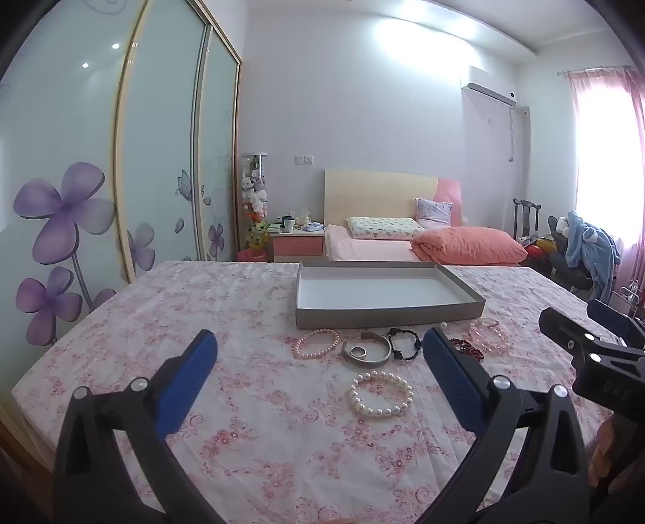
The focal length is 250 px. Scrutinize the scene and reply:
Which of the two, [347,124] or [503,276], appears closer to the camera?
[503,276]

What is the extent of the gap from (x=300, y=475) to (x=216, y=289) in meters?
0.396

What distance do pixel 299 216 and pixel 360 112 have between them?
48.78 inches

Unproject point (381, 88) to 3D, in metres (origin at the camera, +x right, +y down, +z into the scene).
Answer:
(0.610, -1.796, 2.027)

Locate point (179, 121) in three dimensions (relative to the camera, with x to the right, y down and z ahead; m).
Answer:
(-0.858, -0.858, 1.139)

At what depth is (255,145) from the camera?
2.187 m

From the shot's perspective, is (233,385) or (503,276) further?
(503,276)

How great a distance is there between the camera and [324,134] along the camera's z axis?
86.01 inches

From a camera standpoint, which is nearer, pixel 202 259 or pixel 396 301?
pixel 396 301

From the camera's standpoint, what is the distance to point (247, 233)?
234.4 centimetres

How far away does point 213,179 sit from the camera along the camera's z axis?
1750 millimetres

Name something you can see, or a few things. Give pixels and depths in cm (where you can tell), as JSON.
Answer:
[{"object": "silver cuff", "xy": [367, 355], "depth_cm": 30.3}, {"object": "white pearl bracelet", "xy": [381, 394]}]

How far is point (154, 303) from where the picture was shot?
39.1 cm

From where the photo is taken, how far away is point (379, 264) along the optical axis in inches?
21.60

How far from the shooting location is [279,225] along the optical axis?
89.32 inches

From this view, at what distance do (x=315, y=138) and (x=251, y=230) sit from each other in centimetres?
108.8

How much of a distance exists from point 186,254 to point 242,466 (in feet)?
4.995

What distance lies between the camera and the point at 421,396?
9.02 inches
